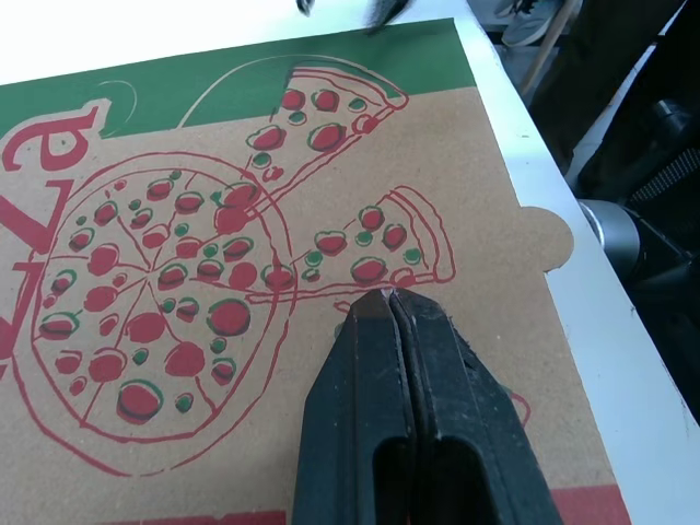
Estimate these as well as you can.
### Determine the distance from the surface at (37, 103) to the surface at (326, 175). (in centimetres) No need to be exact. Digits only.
13

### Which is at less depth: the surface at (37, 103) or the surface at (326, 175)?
surface at (326, 175)

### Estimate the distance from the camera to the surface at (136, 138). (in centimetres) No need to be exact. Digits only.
15

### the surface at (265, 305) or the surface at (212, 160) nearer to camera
surface at (265, 305)

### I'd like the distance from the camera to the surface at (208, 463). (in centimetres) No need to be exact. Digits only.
9

